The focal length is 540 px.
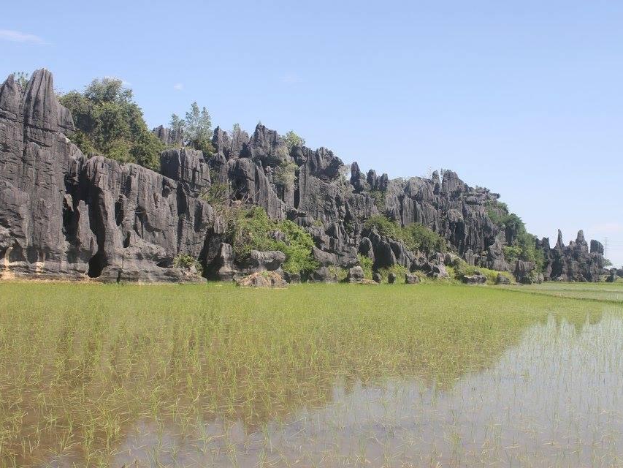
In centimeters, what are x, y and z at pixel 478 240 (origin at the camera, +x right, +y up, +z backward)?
(1981, -74, -6381)

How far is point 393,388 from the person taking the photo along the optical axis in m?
7.52

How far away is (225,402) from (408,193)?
198 feet

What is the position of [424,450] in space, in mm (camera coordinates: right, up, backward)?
(1102, -2100, -5258)

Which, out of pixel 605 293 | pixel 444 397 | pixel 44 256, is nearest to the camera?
pixel 444 397

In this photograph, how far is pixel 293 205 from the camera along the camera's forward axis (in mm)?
48435

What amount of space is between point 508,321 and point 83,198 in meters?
21.4

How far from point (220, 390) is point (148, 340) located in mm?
3820

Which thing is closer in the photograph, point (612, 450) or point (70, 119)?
point (612, 450)

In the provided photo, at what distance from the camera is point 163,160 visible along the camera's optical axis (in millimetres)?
33659

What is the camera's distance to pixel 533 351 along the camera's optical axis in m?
10.5

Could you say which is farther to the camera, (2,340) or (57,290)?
(57,290)

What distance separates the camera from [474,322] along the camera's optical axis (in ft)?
48.6

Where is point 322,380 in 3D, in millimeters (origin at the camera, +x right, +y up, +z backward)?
(161, -2128, -7893)

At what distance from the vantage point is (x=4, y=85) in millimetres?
25130

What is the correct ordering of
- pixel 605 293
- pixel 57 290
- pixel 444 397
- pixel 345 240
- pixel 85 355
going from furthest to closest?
pixel 345 240
pixel 605 293
pixel 57 290
pixel 85 355
pixel 444 397

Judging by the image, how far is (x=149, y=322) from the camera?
12.7m

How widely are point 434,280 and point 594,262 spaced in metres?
36.6

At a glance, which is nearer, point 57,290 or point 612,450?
point 612,450

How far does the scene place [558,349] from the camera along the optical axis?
1076 centimetres

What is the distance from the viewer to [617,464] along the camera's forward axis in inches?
195

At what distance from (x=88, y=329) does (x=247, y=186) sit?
101 ft

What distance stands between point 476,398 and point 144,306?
437 inches
